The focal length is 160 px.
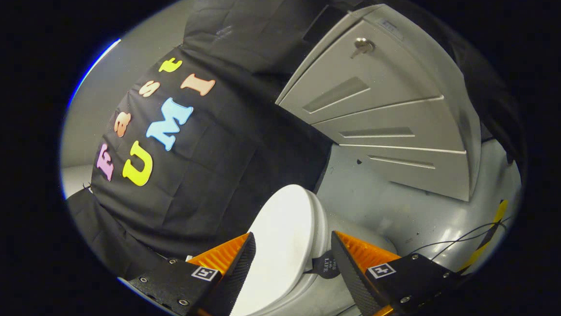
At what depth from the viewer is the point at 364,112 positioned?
0.232 metres

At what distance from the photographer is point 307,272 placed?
0.171m

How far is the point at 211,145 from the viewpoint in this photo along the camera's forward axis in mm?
998

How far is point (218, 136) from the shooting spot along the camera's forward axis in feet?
3.343

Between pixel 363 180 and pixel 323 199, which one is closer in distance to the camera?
pixel 363 180

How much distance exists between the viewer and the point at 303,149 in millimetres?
1227

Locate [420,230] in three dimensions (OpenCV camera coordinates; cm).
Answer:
(49.9, 29.2, 34.3)

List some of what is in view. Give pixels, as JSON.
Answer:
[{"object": "closed toilet lid", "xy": [280, 239]}]

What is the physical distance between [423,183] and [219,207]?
3.644 feet

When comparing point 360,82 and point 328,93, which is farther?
point 328,93

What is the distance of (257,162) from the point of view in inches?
43.41

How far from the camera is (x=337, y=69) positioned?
0.167 metres

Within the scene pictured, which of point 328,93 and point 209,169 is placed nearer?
point 328,93

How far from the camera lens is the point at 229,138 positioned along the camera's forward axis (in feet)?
3.419

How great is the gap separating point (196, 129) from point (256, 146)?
1.471 ft

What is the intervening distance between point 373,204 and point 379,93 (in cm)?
66.5

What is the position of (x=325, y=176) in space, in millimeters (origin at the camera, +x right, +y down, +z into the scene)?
(338, 157, 1165)

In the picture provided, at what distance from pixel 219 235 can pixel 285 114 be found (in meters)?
1.152
